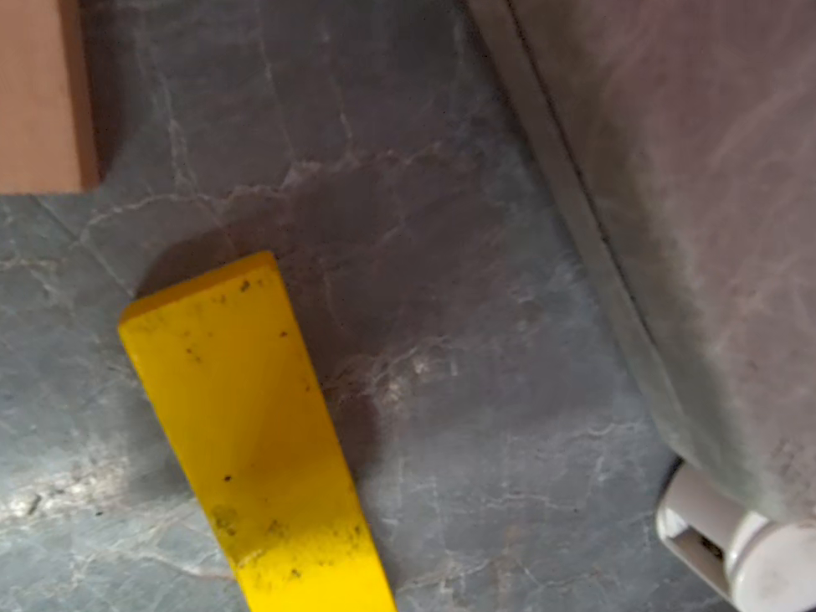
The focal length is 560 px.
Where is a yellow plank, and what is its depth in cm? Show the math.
Position in the image: (213, 342)
Endpoints: (200, 504), (340, 449)
Span in the image = √((340 - 200)² + (504 - 449)²) = 150 px
Real span ≈ 2.9 cm
Depth = focal length × real span / span in the image = 560 × 2.9 / 150 = 10.8 cm
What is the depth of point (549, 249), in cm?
12.4
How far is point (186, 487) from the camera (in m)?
0.125
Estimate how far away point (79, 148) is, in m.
0.090
